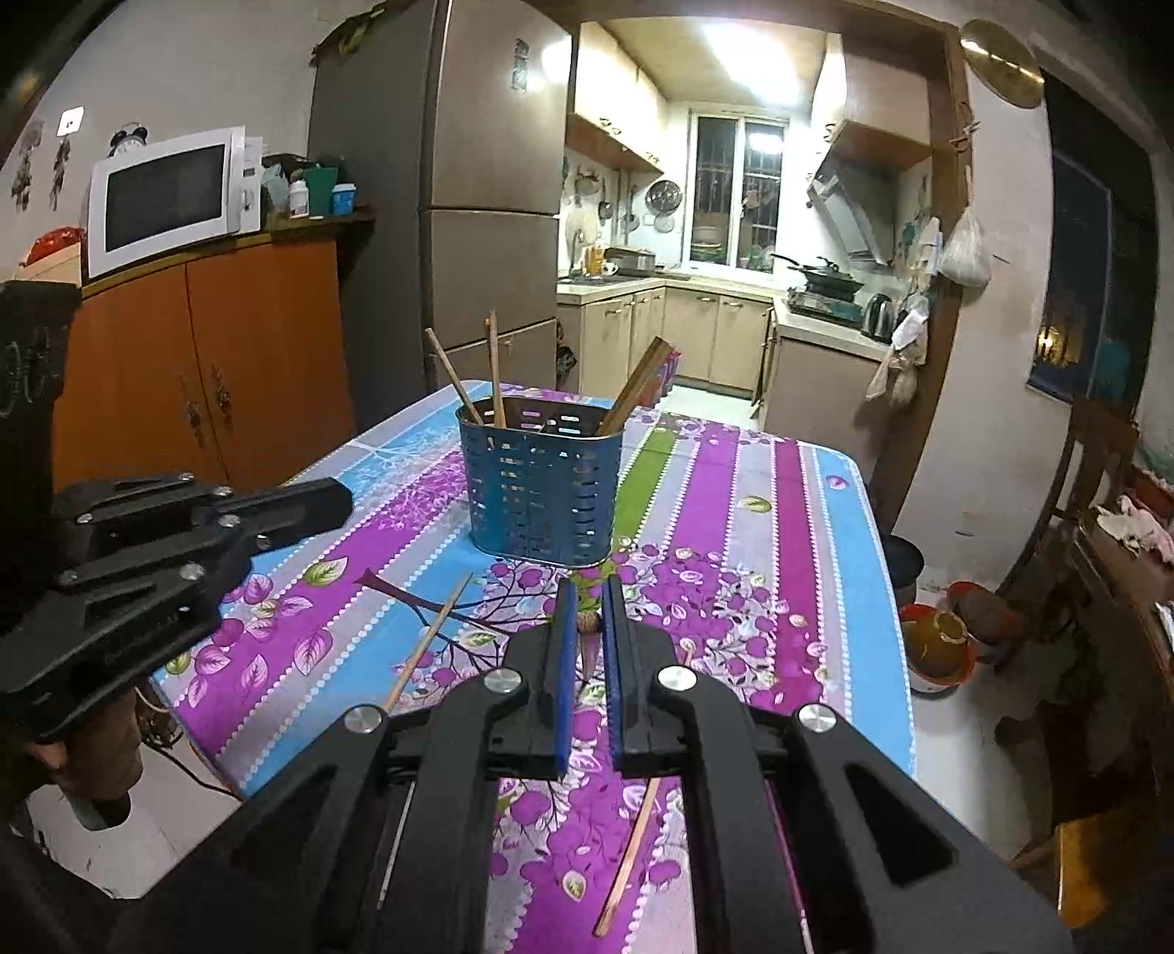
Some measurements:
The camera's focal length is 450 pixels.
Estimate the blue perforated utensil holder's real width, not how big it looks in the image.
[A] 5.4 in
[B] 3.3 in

[A] 5.4 in

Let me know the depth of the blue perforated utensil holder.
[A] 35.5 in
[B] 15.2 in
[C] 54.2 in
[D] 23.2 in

[B] 15.2 in

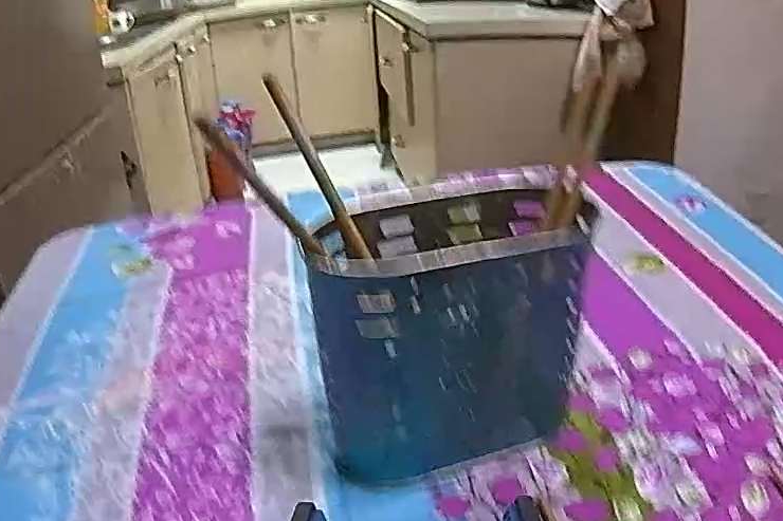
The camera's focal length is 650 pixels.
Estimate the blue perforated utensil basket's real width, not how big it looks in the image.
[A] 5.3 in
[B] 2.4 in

[A] 5.3 in

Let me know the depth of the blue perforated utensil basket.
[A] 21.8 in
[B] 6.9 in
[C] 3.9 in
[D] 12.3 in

[D] 12.3 in

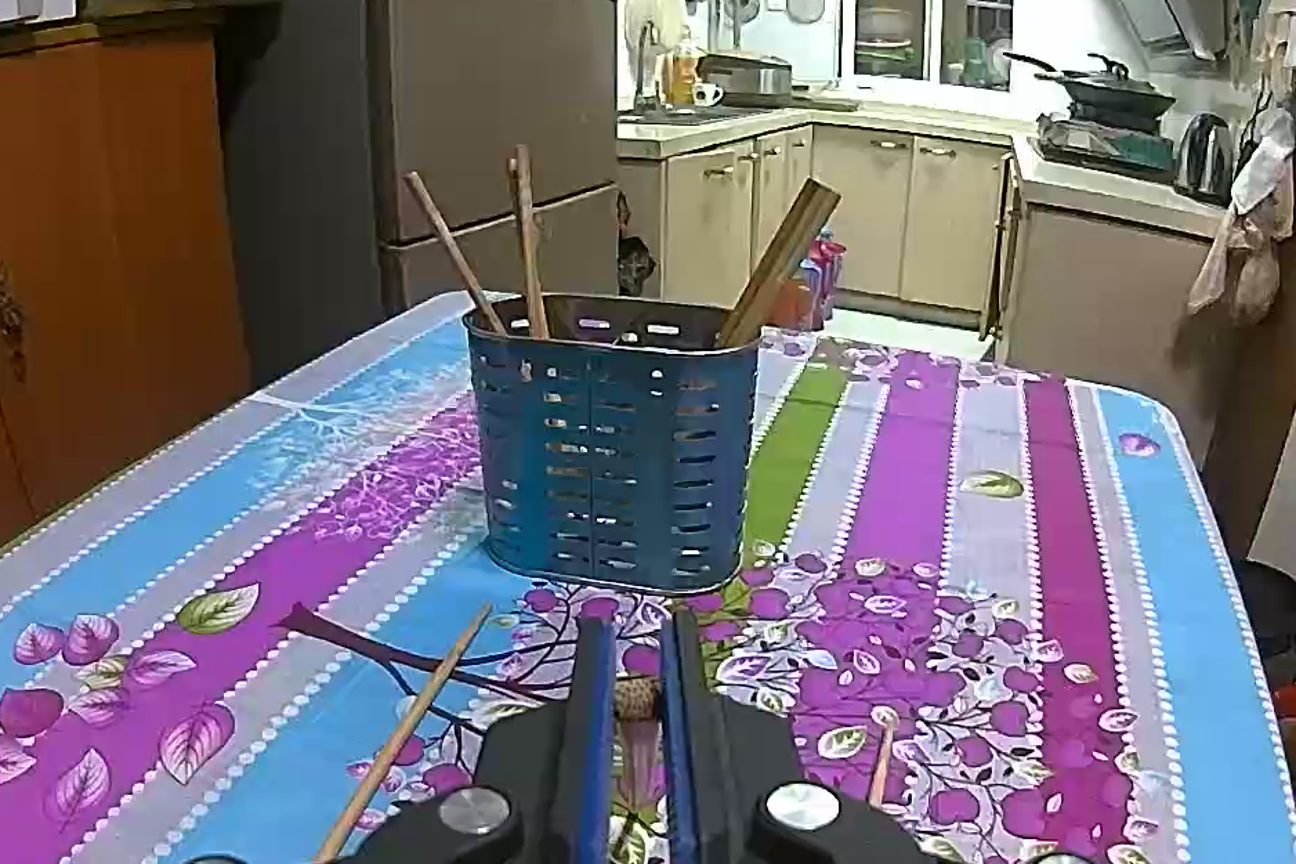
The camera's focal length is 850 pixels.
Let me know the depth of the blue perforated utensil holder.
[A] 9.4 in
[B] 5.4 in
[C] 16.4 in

[C] 16.4 in

